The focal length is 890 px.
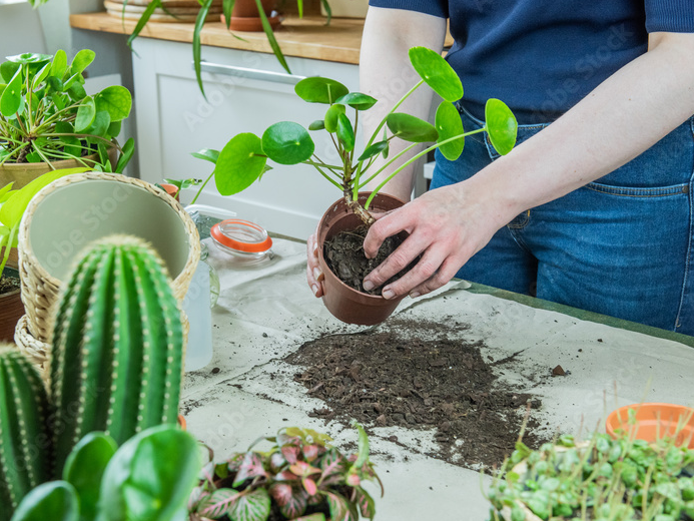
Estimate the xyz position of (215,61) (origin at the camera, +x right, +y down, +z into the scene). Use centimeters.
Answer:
(-37, -56, 252)

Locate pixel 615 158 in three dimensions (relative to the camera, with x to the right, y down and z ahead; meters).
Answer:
(0.32, -0.12, 1.09)

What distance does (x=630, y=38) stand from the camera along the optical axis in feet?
4.04

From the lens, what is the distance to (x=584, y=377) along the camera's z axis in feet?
3.21

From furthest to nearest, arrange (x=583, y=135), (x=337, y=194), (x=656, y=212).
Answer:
(x=337, y=194)
(x=656, y=212)
(x=583, y=135)

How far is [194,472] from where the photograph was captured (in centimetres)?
38

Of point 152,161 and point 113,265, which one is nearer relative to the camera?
point 113,265

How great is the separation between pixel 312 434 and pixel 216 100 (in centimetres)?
202

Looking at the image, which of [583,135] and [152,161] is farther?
[152,161]

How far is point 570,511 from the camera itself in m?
0.54

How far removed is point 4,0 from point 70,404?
2505 mm

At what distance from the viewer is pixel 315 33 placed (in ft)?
7.92

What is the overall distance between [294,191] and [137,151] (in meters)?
0.67

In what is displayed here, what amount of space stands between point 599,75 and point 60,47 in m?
2.10

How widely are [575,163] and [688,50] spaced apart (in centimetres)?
19

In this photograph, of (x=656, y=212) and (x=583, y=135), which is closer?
(x=583, y=135)

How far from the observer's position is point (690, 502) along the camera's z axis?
54cm

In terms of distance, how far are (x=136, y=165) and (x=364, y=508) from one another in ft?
8.29

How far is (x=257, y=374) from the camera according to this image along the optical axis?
991mm

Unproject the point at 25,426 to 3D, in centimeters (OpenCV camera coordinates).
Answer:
(-18, 9, 50)

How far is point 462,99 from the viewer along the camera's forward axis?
1.39 m

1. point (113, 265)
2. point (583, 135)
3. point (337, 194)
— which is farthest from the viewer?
point (337, 194)

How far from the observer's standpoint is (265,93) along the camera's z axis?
245cm
